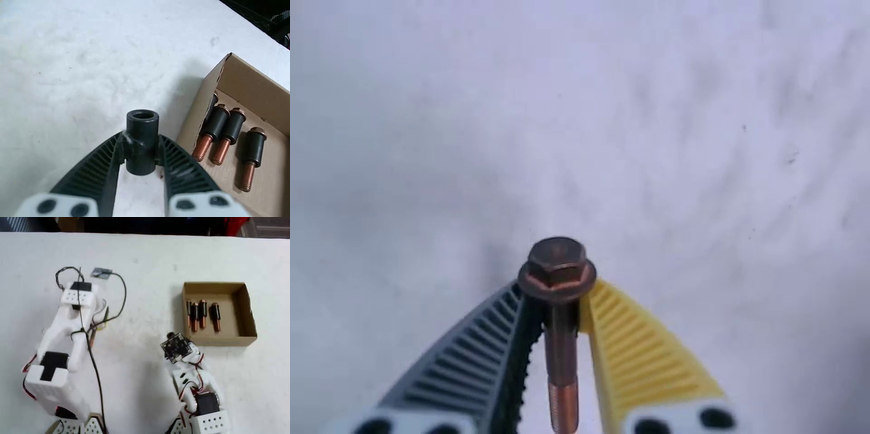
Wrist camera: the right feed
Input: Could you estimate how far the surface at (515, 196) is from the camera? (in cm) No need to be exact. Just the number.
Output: 15
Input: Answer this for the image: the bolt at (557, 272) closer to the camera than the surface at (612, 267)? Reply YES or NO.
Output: YES.
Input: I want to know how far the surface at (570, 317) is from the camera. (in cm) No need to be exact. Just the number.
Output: 11
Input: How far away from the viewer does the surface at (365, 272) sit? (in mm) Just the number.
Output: 159
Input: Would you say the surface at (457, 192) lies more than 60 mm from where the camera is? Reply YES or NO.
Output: YES.
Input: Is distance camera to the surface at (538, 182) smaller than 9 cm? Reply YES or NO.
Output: NO.
